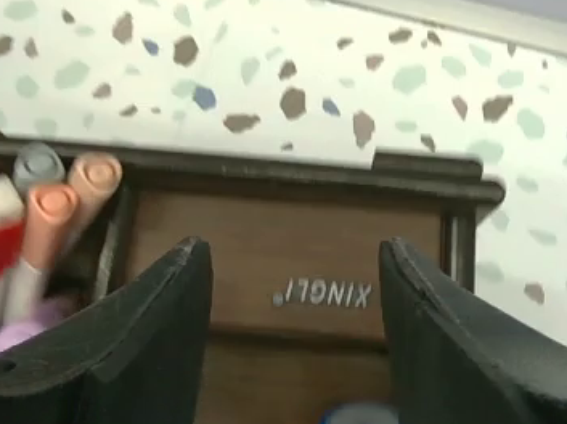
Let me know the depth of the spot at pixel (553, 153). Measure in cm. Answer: It's roughly 33.1 centimetres from the lens.
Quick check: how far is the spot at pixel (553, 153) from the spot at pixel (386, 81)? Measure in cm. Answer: It's about 9.7 centimetres.
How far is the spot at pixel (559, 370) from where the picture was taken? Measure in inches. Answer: About 2.9 inches.
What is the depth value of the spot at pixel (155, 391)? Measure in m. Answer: The spot at pixel (155, 391) sits about 0.098 metres away.
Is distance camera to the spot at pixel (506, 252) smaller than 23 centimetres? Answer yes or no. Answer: No
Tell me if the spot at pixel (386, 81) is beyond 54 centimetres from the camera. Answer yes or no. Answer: No
